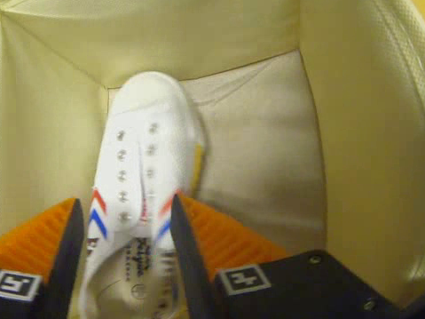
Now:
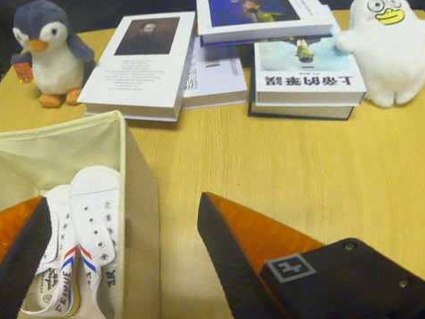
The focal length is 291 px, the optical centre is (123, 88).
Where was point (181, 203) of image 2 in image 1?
hidden
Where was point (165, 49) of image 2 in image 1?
out of view
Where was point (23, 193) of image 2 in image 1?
[90, 101]
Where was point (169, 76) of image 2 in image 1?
out of view
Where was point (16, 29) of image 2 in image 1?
out of view
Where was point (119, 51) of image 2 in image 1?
out of view
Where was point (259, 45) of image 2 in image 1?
out of view
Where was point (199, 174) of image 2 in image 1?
hidden
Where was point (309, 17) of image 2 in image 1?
out of view
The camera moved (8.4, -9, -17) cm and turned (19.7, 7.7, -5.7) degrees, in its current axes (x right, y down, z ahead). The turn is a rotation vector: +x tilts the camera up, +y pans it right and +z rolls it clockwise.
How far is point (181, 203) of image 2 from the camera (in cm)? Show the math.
In image 1: hidden, so can't triangulate
Depth by eye ≈ 36.7 cm
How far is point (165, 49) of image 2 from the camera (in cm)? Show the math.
In image 1: out of view, so can't triangulate
Depth by eye ≈ 52.6 cm
